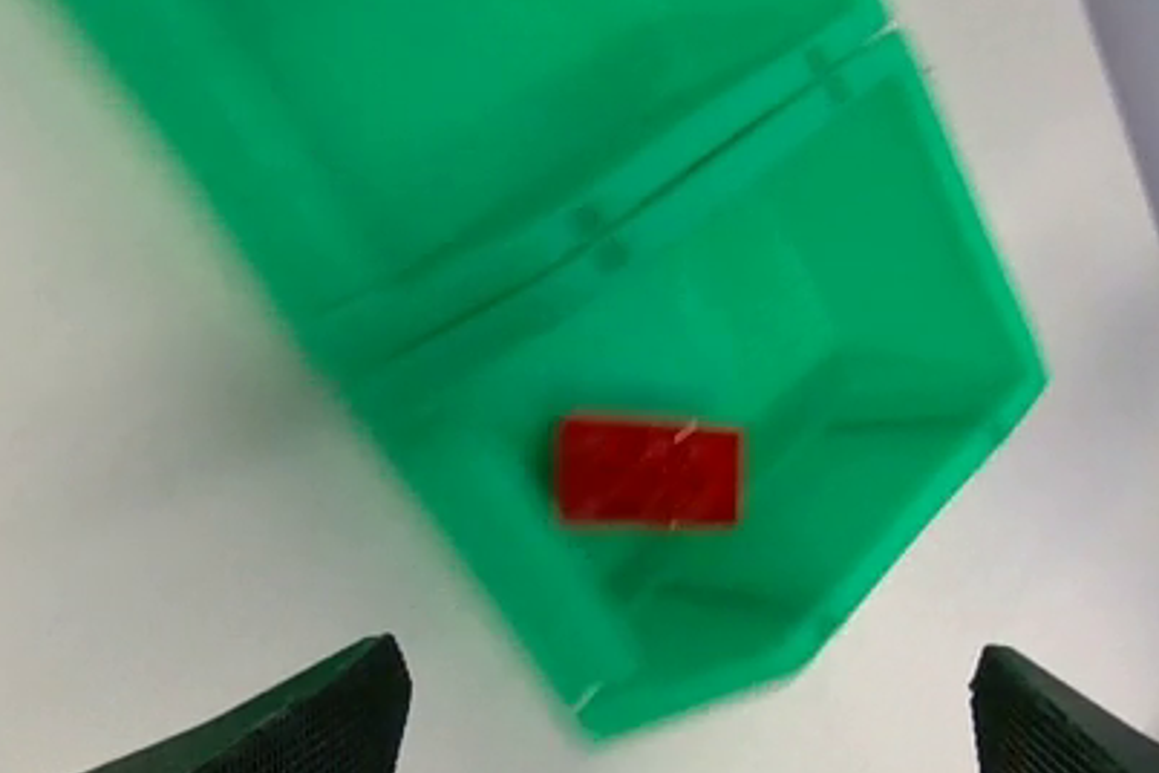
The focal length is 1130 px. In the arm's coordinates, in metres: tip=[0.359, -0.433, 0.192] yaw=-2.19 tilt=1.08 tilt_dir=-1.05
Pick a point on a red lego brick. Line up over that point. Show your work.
Red lego brick: at (647, 474)
Going straight down, the gripper lands at: (283, 617)
Error right in the picture ≈ 0.097 m
Error up in the picture ≈ 0.042 m
Picture right, in the arm's axes = (cos(yaw), sin(yaw)) = (cos(-2.19), sin(-2.19)) = (-0.580, -0.814)
Picture up, in the arm's axes = (-sin(yaw), cos(yaw)) = (0.814, -0.580)
Move = error right × picture right + error up × picture up = 0.097 × (-0.580, -0.814) + 0.042 × (0.814, -0.580) = (-0.022, -0.103) m
Target = tip + move = (0.359, -0.433) + (-0.022, -0.103) = (0.337, -0.536) m
Length of the move = √((-0.022)² + (-0.103)²) = 0.105 m
Already lined up (within 0.02 m)? 0.105 ≥ 0.02, so no
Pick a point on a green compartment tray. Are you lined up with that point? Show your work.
Green compartment tray: at (811, 295)
Going straight down, the gripper lands at: (283, 617)
Error right in the picture ≈ 0.173 m
Error up in the picture ≈ 0.110 m
Picture right, in the arm's axes = (cos(yaw), sin(yaw)) = (cos(-2.19), sin(-2.19)) = (-0.580, -0.814)
Picture up, in the arm's axes = (-sin(yaw), cos(yaw)) = (0.814, -0.580)
Move = error right × picture right + error up × picture up = 0.173 × (-0.580, -0.814) + 0.110 × (0.814, -0.580) = (-0.011, -0.205) m
Target = tip + move = (0.359, -0.433) + (-0.011, -0.205) = (0.348, -0.638) m
Length of the move = √((-0.011)² + (-0.205)²) = 0.205 m
Lined up (within 0.02 m)? 0.205 ≥ 0.02, so no
